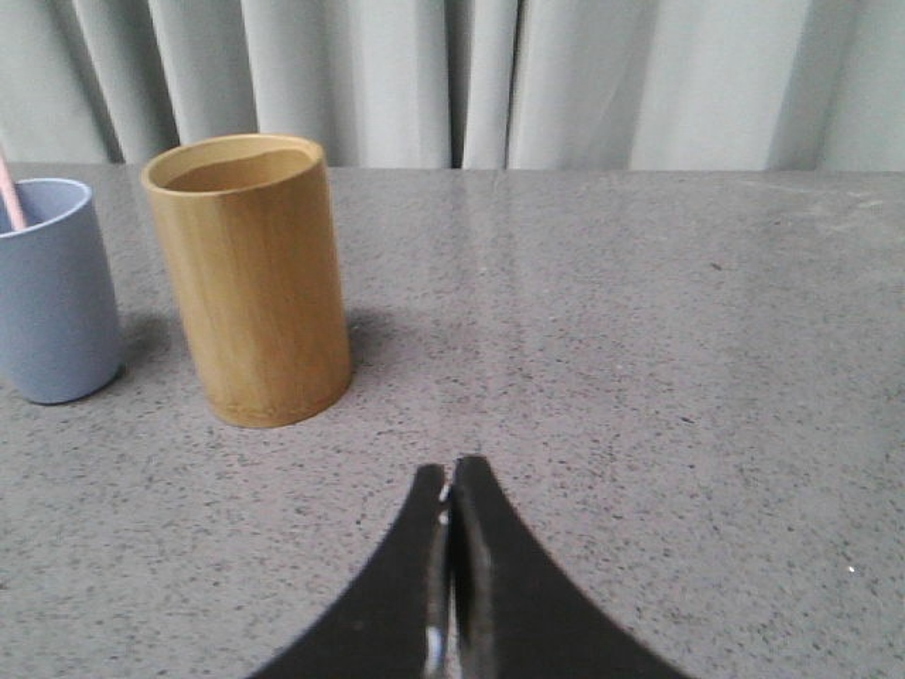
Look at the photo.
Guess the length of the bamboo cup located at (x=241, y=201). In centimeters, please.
14.7 centimeters.
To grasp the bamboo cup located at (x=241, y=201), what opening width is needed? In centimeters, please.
7.5 centimeters.
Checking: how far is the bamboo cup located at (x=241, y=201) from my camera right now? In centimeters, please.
29.1 centimeters.
